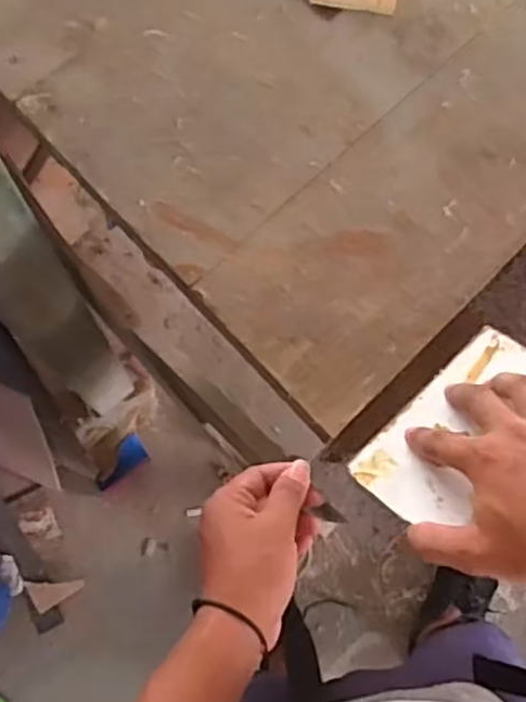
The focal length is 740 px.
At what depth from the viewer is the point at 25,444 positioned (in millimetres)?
1257

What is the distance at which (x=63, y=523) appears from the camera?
129.9 centimetres

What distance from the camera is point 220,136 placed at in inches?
22.64

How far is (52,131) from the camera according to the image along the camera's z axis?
0.568 meters

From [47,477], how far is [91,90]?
85.6 cm

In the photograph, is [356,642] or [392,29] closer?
[392,29]

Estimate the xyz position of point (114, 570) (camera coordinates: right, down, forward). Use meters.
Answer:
(-0.259, 0.381, 1.306)

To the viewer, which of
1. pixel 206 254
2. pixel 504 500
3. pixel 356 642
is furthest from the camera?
pixel 356 642

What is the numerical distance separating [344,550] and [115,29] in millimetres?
949

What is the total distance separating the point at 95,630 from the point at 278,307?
0.949m

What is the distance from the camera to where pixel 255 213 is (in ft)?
1.838

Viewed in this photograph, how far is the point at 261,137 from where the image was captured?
0.577m

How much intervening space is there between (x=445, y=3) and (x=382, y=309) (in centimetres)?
27.2

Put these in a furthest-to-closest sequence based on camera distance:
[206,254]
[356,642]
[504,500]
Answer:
[356,642], [206,254], [504,500]

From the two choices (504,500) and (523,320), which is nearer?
(504,500)

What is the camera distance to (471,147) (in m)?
0.578

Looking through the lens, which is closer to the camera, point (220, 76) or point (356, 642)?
point (220, 76)

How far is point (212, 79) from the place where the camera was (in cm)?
58.5

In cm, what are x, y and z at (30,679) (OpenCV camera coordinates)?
(-38.6, 54.5, 125.0)

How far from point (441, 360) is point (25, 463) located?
93.4 centimetres

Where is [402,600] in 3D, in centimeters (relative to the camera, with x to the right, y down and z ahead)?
(23.7, 42.2, 127.8)

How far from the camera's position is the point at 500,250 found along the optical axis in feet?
1.849

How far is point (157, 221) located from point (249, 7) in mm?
201
